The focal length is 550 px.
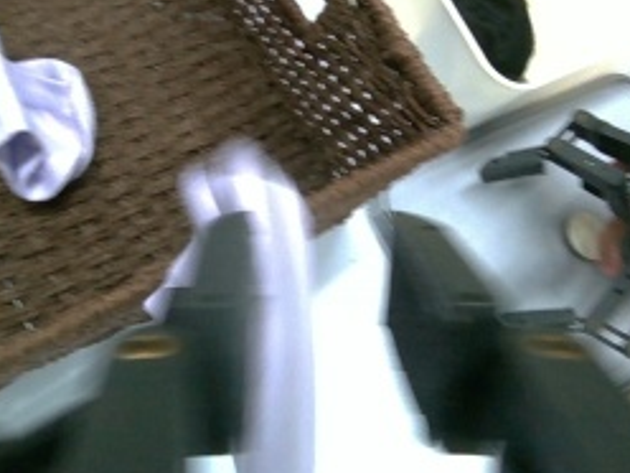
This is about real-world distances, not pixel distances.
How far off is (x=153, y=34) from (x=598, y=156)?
0.291 m

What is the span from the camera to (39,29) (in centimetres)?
30.3

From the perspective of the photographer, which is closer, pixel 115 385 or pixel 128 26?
pixel 115 385

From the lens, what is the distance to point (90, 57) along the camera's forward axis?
1.014ft

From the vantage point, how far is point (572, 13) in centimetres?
46.6

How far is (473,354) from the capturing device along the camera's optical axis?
0.251 ft

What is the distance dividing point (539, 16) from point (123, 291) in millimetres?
414

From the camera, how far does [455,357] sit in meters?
0.077

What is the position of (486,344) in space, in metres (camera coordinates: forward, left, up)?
(0.076, -0.023, -0.014)

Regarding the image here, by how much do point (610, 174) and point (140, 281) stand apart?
0.287m

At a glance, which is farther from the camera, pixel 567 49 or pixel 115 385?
pixel 567 49

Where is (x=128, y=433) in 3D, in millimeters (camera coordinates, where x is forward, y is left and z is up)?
(57, 20, -21)

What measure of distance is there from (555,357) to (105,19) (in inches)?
12.91

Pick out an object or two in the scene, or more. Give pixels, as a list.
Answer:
- sock (268, 301)

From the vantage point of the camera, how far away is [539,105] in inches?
17.06

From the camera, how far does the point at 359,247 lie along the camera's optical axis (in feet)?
1.116

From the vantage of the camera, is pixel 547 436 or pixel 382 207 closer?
pixel 547 436

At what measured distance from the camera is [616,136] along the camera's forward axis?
34.1cm
